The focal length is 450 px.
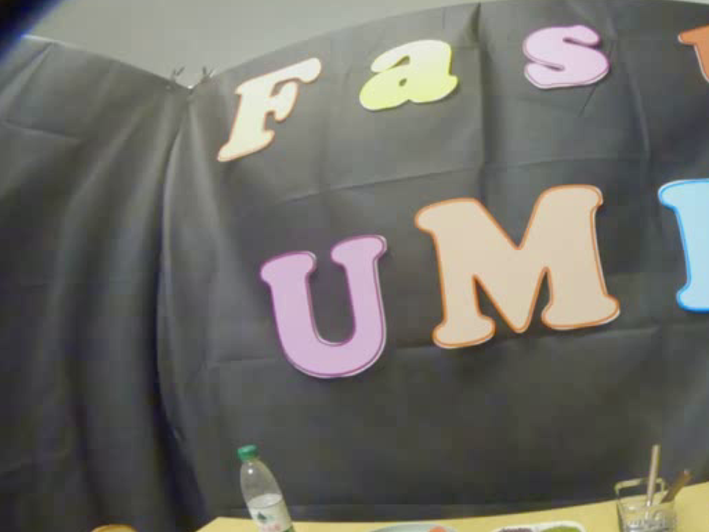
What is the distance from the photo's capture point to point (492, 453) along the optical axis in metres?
0.80

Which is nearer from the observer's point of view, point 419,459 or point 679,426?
point 679,426

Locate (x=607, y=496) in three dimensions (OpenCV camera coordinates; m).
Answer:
(0.471, 0.525, 0.679)

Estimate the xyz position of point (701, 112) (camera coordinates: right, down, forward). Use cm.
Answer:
(68.8, -45.3, 75.2)

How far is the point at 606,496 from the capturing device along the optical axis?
680mm

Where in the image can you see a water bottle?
[267,505]

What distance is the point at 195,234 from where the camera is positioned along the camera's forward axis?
120.6 centimetres

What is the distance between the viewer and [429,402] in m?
0.87

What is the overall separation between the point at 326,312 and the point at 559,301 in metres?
0.49

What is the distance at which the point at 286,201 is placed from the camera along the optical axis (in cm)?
110.5

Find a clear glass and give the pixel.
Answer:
(644, 524)

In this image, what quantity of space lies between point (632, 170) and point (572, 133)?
159 mm

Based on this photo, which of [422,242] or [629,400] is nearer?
[629,400]

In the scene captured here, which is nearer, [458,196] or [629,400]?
[629,400]

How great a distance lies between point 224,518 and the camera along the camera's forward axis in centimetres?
91.2

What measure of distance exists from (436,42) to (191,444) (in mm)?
1307

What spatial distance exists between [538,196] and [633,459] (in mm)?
648

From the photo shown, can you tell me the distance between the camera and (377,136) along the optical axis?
1.05 meters

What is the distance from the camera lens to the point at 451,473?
825 millimetres
